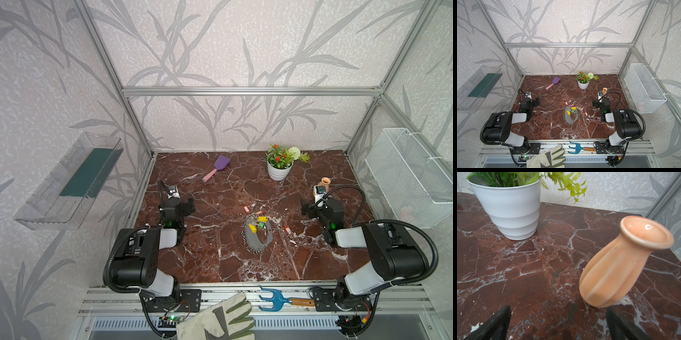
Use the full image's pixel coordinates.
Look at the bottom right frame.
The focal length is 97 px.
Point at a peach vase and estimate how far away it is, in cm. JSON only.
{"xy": [620, 265], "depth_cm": 9.1}
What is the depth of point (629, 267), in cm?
8.8
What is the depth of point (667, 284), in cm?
19.6
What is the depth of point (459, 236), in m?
0.242
